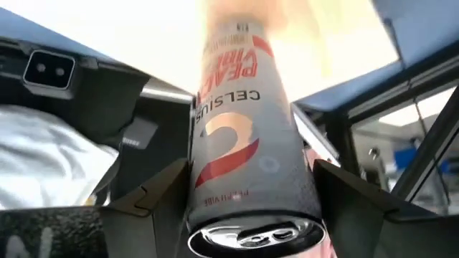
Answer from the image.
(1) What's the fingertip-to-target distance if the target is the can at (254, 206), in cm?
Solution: 3.4
